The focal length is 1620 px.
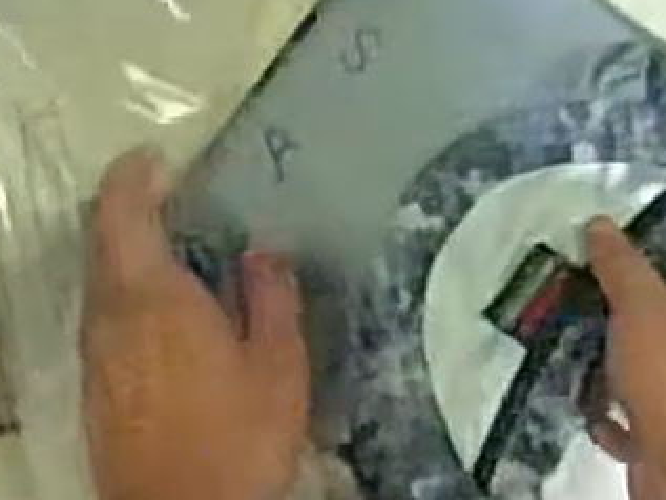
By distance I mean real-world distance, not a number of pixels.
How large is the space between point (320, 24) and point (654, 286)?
0.18m

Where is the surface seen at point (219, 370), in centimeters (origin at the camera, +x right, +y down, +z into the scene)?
(-4.0, 4.3, 57.3)

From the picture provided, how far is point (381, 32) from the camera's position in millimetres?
667

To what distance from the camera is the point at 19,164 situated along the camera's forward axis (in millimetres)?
686

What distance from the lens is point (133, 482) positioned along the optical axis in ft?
1.79

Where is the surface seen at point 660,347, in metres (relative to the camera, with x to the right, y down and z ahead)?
(0.119, 0.035, 0.587)

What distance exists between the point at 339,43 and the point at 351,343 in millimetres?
124

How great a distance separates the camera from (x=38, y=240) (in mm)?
689

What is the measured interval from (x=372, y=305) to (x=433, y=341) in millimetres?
30

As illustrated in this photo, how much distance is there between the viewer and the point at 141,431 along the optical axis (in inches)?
21.64

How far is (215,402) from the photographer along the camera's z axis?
1.857 feet

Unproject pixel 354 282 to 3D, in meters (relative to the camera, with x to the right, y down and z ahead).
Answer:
(0.009, 0.013, 0.665)

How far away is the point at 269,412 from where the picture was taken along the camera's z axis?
577mm

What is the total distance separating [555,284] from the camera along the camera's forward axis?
66.9 centimetres

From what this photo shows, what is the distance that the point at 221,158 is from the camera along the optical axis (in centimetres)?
67.3
